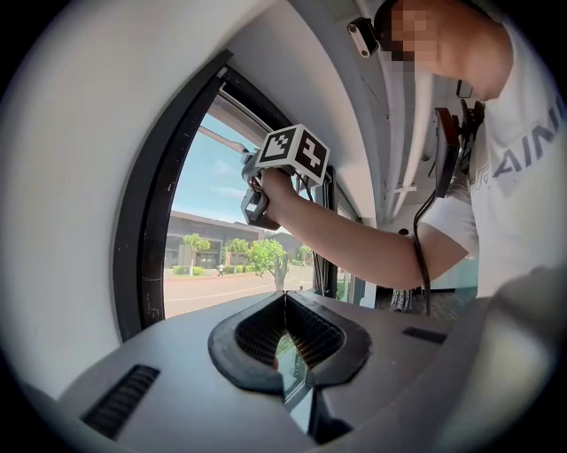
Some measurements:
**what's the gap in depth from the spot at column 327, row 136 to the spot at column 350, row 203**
The spot at column 350, row 203 is farther by 98.6 cm.

